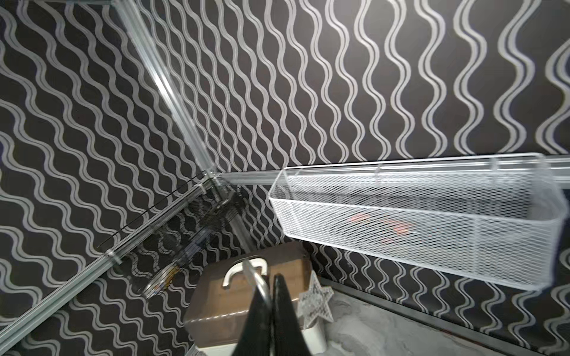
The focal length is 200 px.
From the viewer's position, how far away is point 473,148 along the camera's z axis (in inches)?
12.48

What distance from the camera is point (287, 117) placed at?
1.628ft

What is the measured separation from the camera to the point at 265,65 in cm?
46.1

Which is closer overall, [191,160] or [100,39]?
[100,39]

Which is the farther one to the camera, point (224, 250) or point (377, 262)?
point (224, 250)

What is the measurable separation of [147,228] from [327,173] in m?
0.52

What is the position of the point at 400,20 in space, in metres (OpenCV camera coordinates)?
(0.188, -0.215, 0.299)

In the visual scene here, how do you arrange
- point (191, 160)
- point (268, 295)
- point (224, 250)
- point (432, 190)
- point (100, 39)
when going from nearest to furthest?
point (268, 295), point (432, 190), point (100, 39), point (191, 160), point (224, 250)

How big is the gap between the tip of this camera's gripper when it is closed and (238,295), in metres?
0.46

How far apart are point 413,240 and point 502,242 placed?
0.09 m

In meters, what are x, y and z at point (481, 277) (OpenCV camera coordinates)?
(0.272, 0.127, 0.264)

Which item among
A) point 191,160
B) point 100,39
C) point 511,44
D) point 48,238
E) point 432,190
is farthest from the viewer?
point 191,160

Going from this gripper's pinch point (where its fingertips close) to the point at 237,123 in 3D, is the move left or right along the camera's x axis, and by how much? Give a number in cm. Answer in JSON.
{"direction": "left", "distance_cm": 11.7}

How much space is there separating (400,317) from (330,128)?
49.1cm

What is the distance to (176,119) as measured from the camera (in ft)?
2.15

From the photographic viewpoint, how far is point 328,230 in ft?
1.26

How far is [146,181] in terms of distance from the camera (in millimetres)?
593

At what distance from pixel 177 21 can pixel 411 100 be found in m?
0.59

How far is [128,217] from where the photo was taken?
21.90 inches

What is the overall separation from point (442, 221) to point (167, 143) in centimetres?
69.6

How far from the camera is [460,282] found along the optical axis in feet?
1.44

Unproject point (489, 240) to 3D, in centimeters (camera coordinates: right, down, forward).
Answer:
(25.2, 7.3, 23.5)

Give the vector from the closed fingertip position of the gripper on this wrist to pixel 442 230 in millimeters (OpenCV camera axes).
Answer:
(219, 19, 167)

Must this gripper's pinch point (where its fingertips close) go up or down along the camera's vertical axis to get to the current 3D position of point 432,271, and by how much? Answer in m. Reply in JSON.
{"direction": "down", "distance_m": 0.161}

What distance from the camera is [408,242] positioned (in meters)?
0.30

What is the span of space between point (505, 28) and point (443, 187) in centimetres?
20.3

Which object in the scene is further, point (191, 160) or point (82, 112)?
point (191, 160)
